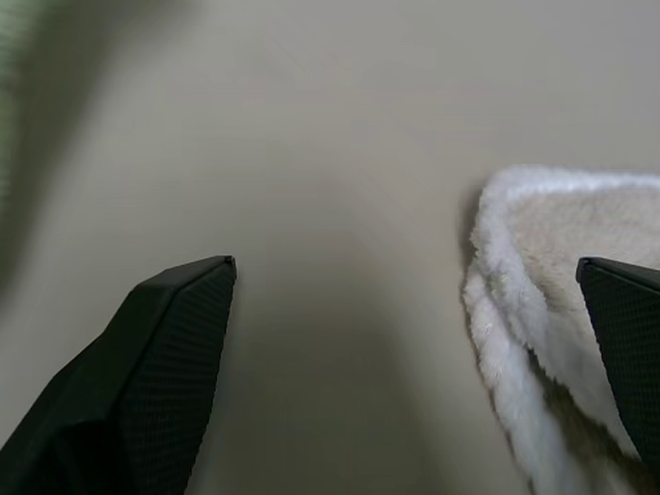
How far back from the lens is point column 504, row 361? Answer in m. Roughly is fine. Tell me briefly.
I'd say 0.12 m.

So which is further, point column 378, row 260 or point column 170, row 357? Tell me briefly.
Point column 378, row 260 is deeper.

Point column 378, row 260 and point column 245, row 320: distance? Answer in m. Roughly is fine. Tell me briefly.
Around 0.04 m.

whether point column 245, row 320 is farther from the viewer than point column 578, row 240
nope

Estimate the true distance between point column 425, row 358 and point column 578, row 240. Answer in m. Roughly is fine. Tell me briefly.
My estimate is 0.06 m.

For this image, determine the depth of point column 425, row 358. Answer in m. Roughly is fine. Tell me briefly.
Approximately 0.12 m.

